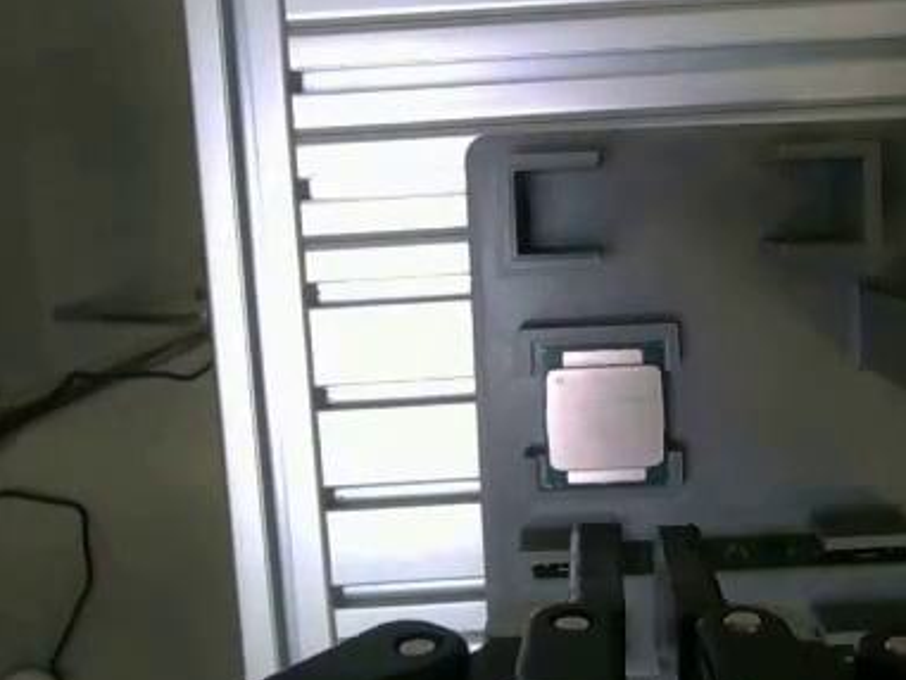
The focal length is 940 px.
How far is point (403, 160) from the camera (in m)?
0.343
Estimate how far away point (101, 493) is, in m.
1.192
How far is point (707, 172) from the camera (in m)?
0.337
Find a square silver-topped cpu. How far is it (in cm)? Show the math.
Pixel: (602, 410)
Opposite edges: (548, 423), (664, 423)
Span in pixels = 664 - 548 = 116 px
Physical span ~ 4.1 cm
Distance = focal length * physical span / span in pixels = 940 * 4.1 / 116 = 33.2 cm
